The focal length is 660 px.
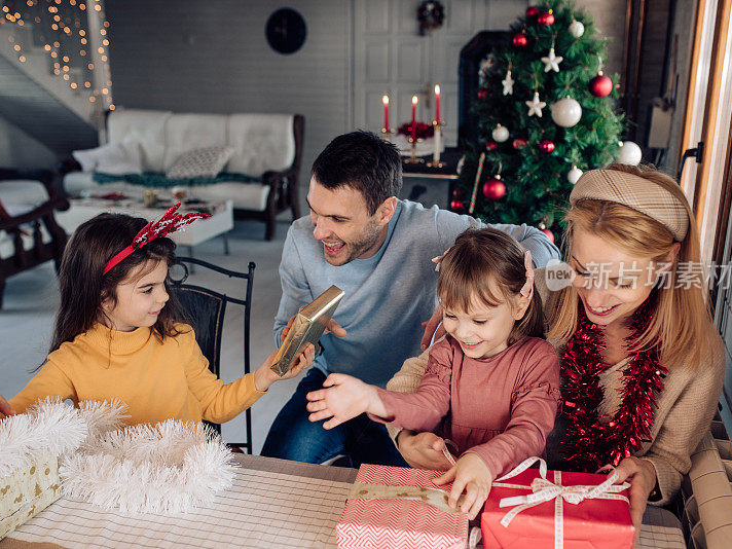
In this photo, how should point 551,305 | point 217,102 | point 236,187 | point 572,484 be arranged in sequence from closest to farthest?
point 572,484 → point 551,305 → point 236,187 → point 217,102

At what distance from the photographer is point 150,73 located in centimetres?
794

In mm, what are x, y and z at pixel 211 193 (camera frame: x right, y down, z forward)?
(-1439, -750, 6081)

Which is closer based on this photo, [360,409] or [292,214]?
[360,409]

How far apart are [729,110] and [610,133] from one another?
0.50m

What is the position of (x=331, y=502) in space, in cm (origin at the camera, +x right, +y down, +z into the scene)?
(-6, 41, 118)

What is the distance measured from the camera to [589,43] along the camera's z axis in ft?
9.50

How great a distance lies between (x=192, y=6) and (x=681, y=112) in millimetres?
5897

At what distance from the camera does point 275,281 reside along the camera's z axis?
16.3 ft

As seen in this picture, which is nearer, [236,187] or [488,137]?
[488,137]

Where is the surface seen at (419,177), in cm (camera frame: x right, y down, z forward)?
(31, -56, 379)

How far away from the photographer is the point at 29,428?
1122 millimetres

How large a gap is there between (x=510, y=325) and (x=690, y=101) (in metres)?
2.52

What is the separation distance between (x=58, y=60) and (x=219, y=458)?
7008mm

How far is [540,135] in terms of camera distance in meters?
2.97

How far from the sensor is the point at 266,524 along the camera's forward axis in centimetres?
111

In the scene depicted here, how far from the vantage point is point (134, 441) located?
123cm

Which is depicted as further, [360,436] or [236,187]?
[236,187]

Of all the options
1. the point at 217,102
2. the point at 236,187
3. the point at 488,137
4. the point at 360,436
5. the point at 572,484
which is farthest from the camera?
the point at 217,102

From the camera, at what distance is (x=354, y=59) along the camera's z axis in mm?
7316

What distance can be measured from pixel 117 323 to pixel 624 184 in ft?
3.82

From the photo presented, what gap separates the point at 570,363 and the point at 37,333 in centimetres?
348

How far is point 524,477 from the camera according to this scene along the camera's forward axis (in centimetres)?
109
